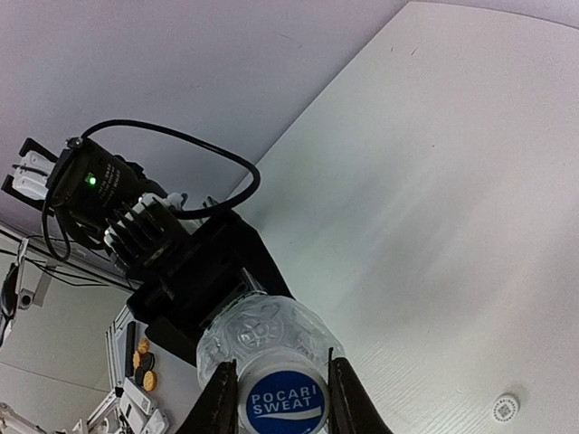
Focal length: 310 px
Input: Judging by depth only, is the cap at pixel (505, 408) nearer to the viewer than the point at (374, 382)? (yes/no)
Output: yes
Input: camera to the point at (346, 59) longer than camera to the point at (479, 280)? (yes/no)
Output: yes
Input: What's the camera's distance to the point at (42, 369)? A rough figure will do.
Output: 46 in
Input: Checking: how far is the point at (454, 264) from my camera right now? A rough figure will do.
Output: 13 in
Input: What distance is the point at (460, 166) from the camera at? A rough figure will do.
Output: 15 in
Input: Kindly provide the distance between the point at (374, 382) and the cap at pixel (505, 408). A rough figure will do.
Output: 6 in
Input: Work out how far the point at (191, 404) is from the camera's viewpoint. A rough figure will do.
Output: 19 in
